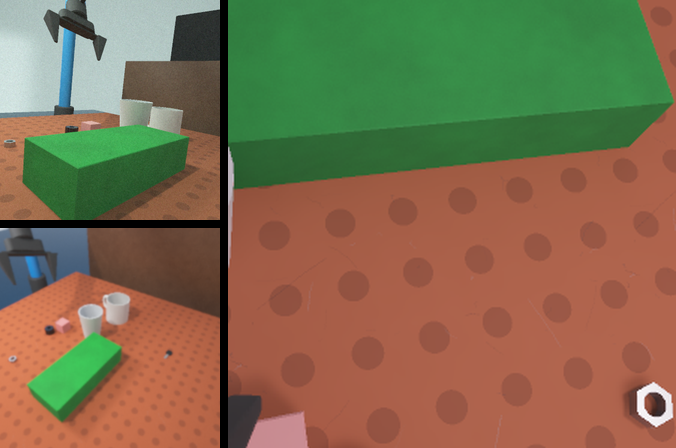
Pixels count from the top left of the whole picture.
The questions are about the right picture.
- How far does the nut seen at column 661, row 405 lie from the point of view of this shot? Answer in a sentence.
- The camera is 36.8 centimetres from the nut seen at column 661, row 405.
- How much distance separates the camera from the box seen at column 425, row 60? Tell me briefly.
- Somewhere near 34.5 centimetres.
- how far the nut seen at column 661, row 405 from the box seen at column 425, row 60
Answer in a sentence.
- That's roughly 22.2 centimetres.
